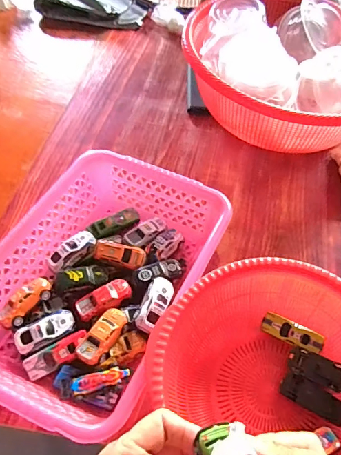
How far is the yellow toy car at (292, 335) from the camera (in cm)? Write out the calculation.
Opposite edges: (262, 320), (323, 347)
True span ≈ 7.7 cm
Apparent span = sqrt((323 - 262)^2 + (347 - 320)^2) = 67 px
Focal length ≈ 390 px
Distance from the camera = focal length * true span / apparent span = 390 * 7.7 / 67 = 44.8 cm
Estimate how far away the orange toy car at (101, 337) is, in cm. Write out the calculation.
Opposite edges: (122, 311), (82, 362)
True span ≈ 7.1 cm
Apparent span = sqrt((122 - 82)^2 + (362 - 311)^2) = 65 px
Distance from the camera = focal length * true span / apparent span = 390 * 7.1 / 65 = 42.6 cm
